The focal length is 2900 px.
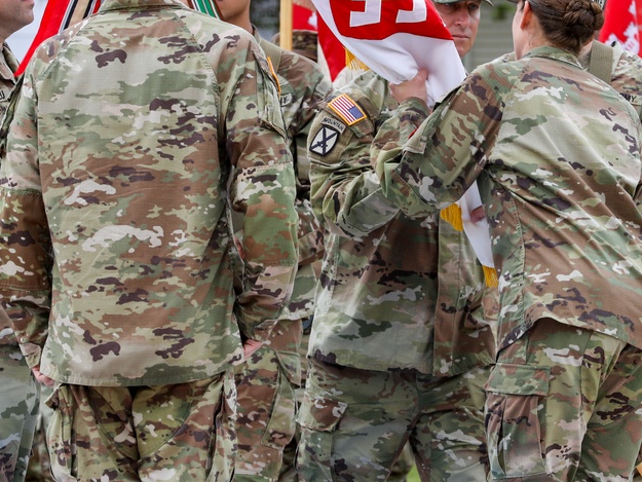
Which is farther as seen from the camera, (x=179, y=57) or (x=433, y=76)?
(x=433, y=76)

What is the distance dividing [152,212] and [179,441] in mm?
694

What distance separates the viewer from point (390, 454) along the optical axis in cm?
1124

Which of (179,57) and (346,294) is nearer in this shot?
(179,57)

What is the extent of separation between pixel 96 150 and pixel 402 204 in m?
1.55

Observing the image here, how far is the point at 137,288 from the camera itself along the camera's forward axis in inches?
343

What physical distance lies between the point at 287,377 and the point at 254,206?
4.27 meters

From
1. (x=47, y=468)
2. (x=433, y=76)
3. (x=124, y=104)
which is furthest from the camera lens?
(x=47, y=468)

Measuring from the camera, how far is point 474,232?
429 inches

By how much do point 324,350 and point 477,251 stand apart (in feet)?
2.60

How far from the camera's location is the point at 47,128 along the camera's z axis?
891cm

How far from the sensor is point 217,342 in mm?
8907

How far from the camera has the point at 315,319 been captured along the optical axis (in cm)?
1157

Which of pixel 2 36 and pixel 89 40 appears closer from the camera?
pixel 89 40

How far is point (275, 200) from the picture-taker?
348 inches

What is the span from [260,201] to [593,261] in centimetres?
121

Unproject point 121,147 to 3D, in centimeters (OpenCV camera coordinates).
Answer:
(-60, -28, 873)

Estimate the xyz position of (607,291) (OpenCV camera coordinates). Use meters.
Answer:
(0.92, 0.16, 9.32)

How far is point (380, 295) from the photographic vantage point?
1121 cm

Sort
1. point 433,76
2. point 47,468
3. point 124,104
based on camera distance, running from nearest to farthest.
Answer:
point 124,104, point 433,76, point 47,468

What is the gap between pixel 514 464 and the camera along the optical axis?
9357 mm

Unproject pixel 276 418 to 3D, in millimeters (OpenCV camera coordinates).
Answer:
(-196, 788, 12873)

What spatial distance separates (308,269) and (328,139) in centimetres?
281
